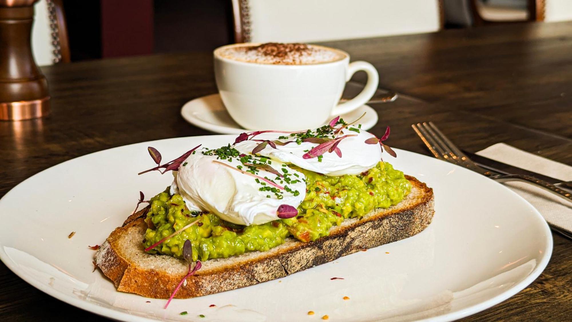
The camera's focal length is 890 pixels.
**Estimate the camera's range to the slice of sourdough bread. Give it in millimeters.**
It's about 428 mm away.

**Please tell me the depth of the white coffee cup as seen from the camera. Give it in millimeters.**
About 641 mm.

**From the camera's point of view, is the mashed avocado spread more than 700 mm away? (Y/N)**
N

